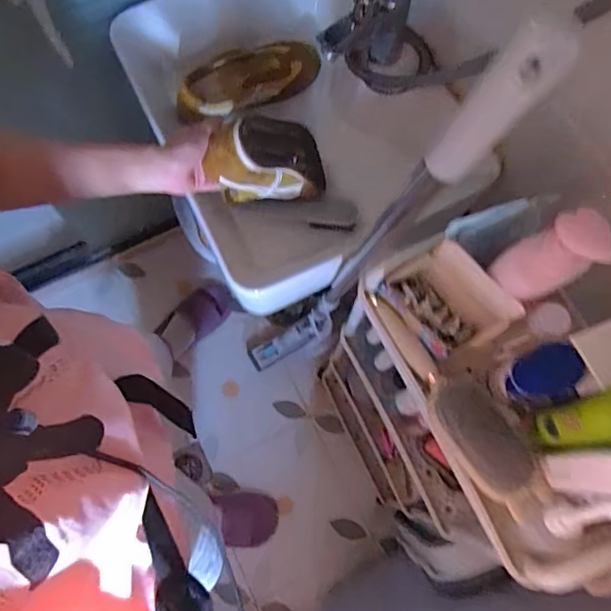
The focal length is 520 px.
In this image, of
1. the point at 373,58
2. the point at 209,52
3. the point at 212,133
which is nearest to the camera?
the point at 212,133

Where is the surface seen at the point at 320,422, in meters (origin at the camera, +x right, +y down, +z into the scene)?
(0.025, 0.251, 1.175)

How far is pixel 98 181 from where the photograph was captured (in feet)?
1.47

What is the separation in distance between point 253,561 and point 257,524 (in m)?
0.12

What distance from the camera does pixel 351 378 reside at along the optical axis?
917 mm

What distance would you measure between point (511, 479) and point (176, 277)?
0.87 m

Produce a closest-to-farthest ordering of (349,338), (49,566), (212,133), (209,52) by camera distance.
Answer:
1. (49,566)
2. (212,133)
3. (209,52)
4. (349,338)

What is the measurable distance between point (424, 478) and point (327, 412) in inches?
16.45

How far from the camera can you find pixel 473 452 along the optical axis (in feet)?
1.66

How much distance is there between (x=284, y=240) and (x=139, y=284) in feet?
2.13

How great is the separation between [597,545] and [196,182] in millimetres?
487

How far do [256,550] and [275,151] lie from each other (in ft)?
3.09

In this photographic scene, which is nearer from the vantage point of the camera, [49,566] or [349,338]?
[49,566]

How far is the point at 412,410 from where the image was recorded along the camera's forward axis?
2.277 feet

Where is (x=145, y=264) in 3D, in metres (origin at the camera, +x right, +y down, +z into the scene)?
(-0.378, -0.098, 1.183)

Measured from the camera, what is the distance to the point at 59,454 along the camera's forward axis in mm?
328

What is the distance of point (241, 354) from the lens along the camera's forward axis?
1.23 m

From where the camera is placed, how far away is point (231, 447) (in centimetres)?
123.4

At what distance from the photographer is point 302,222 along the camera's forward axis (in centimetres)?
65.8

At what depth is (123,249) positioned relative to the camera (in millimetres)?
1174

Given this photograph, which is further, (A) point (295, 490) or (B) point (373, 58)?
(A) point (295, 490)

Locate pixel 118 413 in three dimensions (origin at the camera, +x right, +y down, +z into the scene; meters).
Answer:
(-0.140, 0.078, 0.382)
